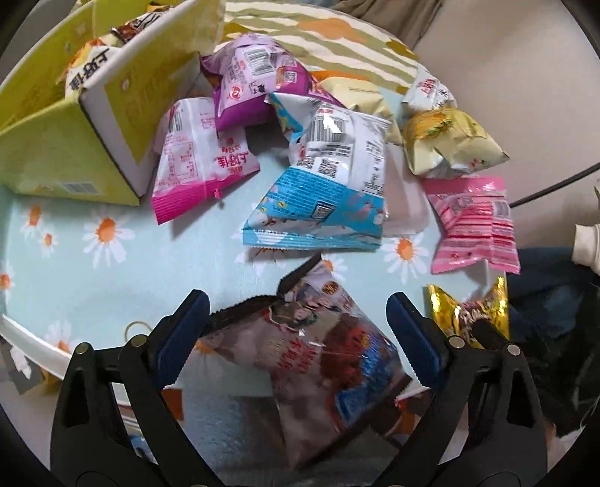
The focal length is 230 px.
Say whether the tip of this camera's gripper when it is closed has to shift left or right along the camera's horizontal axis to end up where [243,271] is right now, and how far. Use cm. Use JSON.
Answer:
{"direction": "left", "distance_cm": 4.1}

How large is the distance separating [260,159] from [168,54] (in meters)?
0.136

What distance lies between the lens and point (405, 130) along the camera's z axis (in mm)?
221

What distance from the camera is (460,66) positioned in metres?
0.675

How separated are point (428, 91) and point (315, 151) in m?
0.188

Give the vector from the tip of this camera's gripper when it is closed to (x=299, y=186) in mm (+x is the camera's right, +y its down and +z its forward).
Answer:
(1, -62, 10)

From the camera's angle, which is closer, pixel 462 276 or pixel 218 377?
pixel 218 377

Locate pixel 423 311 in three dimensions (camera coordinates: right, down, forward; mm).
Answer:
(121, 78, 191)

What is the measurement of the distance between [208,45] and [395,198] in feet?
0.990

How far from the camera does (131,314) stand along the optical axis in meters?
0.137

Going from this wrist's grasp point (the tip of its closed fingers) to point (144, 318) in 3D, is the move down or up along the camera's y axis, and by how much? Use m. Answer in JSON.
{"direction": "down", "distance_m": 0.033}

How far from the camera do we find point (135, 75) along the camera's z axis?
102mm

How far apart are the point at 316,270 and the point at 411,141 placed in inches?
5.98

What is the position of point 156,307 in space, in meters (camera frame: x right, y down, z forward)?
(-0.108, 0.059, 0.145)

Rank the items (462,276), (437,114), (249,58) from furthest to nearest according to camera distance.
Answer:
(462,276) → (437,114) → (249,58)

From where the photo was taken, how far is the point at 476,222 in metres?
0.179

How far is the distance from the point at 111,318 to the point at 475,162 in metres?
0.353

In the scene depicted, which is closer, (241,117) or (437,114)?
(241,117)

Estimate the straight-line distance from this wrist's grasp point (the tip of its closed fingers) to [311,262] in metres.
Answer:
0.050

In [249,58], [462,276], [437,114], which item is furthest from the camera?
[462,276]

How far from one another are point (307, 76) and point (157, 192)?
0.149 meters

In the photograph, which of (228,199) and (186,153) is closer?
(186,153)

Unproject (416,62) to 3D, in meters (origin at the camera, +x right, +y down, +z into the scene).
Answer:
(0.523, -0.744, 0.726)

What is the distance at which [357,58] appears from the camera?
0.621 meters

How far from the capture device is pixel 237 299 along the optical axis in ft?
0.530

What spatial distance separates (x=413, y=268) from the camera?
7.98 inches

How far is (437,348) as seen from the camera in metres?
0.063
